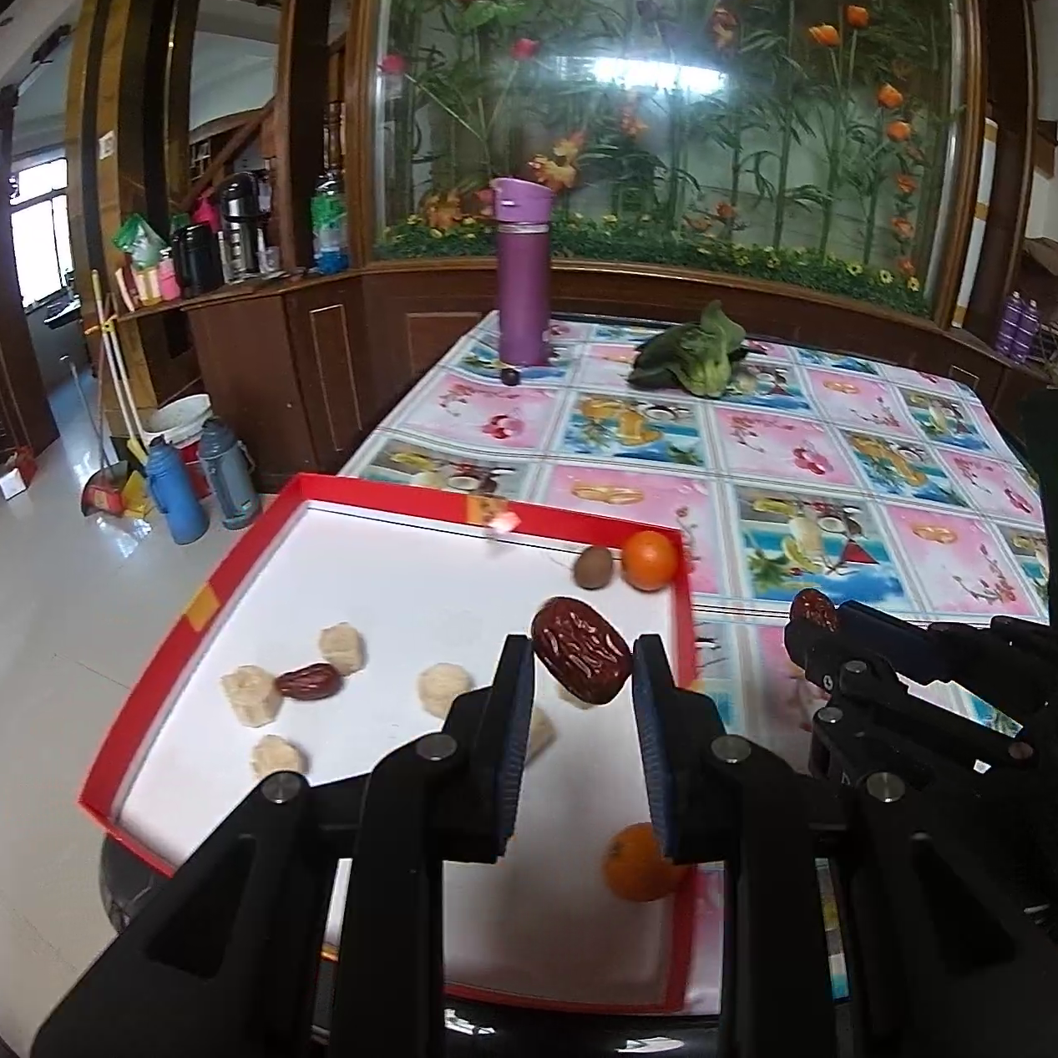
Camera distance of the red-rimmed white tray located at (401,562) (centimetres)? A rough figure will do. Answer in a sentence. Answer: The red-rimmed white tray located at (401,562) is at a depth of 30 centimetres.
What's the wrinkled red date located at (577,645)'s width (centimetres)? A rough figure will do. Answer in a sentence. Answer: The breadth of the wrinkled red date located at (577,645) is about 2 centimetres.
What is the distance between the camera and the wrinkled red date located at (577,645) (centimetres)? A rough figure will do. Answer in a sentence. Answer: The z-distance from the camera to the wrinkled red date located at (577,645) is 12 centimetres.
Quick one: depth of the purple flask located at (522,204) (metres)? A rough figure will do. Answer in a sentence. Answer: In this image, the depth of the purple flask located at (522,204) is roughly 0.47 metres.
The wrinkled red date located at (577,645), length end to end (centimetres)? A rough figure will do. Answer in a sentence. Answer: In real life, the wrinkled red date located at (577,645) is about 3 centimetres long.
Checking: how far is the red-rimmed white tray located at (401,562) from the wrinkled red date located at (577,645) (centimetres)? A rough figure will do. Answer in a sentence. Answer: Going straight from the red-rimmed white tray located at (401,562) to the wrinkled red date located at (577,645) covers 21 centimetres.
